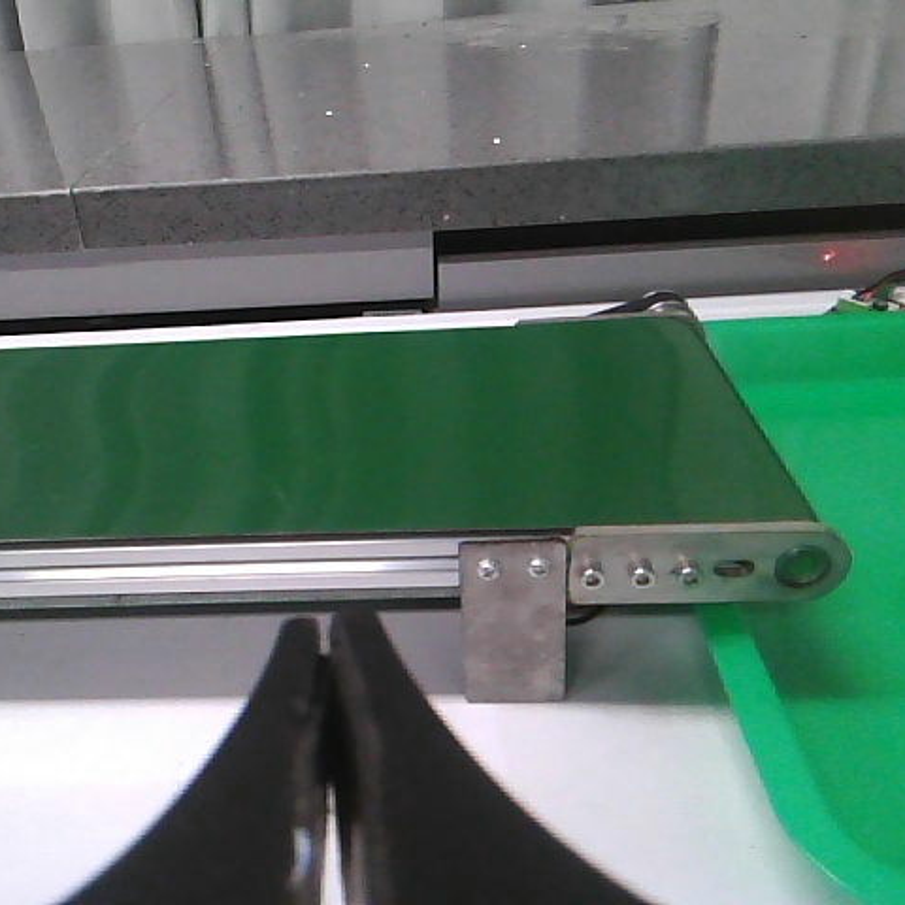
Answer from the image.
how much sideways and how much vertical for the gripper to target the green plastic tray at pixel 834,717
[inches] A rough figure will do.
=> 6 to the right / 5 down
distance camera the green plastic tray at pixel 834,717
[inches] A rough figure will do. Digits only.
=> 12
